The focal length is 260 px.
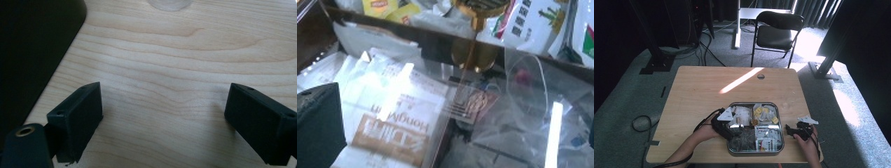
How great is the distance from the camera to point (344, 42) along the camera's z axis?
0.632 ft

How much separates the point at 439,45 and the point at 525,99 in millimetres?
68

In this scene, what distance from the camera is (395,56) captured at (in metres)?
0.183

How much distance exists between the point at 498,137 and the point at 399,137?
0.060 metres

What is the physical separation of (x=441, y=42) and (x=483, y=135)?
0.071 m

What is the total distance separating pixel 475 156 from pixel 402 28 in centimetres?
10.1

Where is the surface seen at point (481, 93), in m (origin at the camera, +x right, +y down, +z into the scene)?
(0.023, 0.006, 0.164)

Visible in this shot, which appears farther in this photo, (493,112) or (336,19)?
(336,19)

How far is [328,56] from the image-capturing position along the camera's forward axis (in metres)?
0.206

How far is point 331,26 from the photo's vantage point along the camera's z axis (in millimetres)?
202

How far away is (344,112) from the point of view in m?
0.159

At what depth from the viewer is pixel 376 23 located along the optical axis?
0.186 m

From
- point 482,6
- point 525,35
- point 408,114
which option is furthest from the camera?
point 525,35

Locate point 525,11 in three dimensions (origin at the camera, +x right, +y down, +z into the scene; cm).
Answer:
(5.9, -5.4, 19.3)

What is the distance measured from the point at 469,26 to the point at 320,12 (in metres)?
0.112

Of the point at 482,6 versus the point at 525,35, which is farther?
the point at 525,35

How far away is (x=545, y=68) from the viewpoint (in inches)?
6.47

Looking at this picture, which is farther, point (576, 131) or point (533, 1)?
point (533, 1)

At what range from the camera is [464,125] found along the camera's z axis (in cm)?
15.4

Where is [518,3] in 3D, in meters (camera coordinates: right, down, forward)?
(0.054, -0.061, 0.194)

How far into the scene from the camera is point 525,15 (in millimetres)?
192

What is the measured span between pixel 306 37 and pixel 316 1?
2.8 centimetres

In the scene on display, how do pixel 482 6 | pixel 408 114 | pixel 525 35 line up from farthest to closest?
1. pixel 525 35
2. pixel 408 114
3. pixel 482 6
